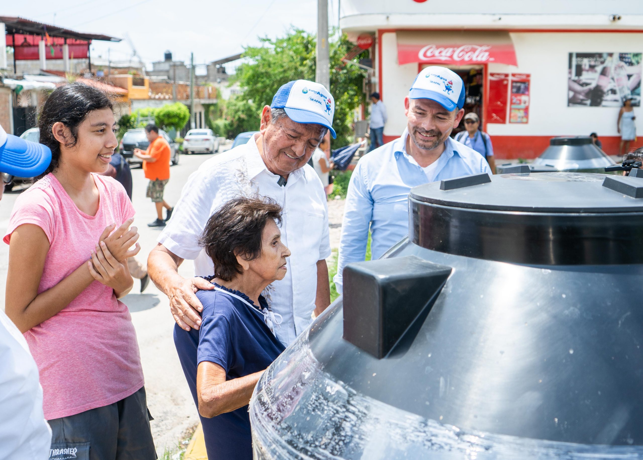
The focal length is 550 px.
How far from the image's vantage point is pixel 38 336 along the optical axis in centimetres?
188

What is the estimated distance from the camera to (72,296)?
189 centimetres

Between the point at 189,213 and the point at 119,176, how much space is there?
4.46 m

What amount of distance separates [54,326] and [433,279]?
1522 millimetres

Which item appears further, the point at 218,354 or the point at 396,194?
the point at 396,194

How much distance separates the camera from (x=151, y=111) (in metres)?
37.9

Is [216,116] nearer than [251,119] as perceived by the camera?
No

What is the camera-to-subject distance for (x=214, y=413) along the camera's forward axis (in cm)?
148

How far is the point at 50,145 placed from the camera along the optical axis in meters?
2.00

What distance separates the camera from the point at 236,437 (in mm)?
1705

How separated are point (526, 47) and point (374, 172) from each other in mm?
12618

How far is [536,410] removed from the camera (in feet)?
2.34

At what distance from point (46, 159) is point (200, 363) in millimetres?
804

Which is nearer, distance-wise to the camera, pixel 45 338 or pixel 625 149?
pixel 45 338

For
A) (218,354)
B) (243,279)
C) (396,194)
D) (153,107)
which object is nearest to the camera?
(218,354)

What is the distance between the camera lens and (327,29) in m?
11.1

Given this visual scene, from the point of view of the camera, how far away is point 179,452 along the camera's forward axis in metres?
3.07

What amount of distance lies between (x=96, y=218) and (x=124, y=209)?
0.81 ft

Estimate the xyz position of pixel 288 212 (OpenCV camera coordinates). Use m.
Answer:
(-0.13, -0.07, 2.24)

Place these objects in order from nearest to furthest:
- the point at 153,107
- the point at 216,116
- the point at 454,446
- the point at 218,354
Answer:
the point at 454,446 → the point at 218,354 → the point at 153,107 → the point at 216,116

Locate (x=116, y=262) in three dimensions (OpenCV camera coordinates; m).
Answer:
(-0.71, 0.11, 1.93)

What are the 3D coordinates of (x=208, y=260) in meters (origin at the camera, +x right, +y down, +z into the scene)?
(-0.44, 0.12, 2.16)

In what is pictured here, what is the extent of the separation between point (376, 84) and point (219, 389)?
13.5 m
